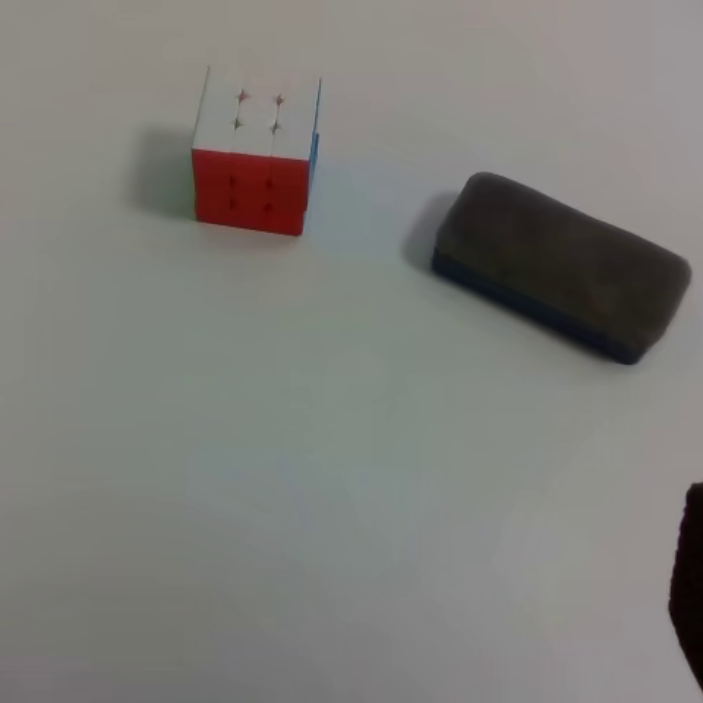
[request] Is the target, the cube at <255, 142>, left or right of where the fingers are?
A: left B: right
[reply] A
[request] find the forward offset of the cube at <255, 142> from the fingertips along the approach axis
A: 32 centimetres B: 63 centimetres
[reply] A
